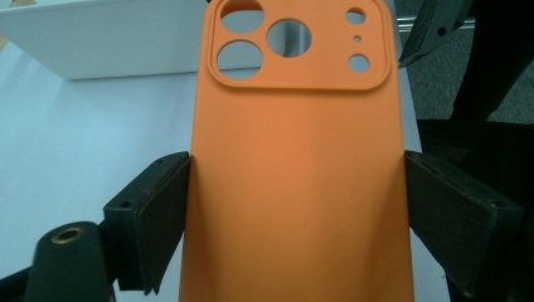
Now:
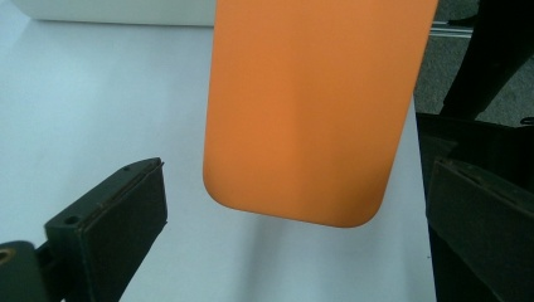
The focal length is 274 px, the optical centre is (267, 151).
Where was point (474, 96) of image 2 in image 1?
[482, 98]
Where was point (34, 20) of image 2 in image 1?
[67, 81]
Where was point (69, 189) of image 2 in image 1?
hidden
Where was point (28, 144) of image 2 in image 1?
[72, 195]
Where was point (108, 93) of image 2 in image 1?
[136, 142]
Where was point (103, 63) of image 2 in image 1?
[129, 114]
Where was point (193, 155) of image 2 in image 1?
hidden
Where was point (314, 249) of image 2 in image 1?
hidden
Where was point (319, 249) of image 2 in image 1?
hidden
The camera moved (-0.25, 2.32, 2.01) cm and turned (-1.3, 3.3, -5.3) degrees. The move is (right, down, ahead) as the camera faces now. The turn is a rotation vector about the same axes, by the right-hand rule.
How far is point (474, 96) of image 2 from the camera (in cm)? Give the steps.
In image 1: (482, 98)
Lens distortion: small
Corrected for the turn = (482, 98) rotated by (1.3, -3.3, 5.3) degrees = (462, 113)
Disparity in y = 113 - 96 = 17 px
Pixels from centre = 113 - 151 = -38 px
Depth = (focal length * move down - pixels from centre * move ahead) / disparity = (274 * 2.32 - (-38) * 2.01) / 17 = (635.68 - (-76.38)) / 17 = 712.06 / 17 = 41.9 cm
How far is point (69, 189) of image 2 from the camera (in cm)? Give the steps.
In image 1: hidden, so can't triangulate
Estimated depth ≈ 19.8 cm
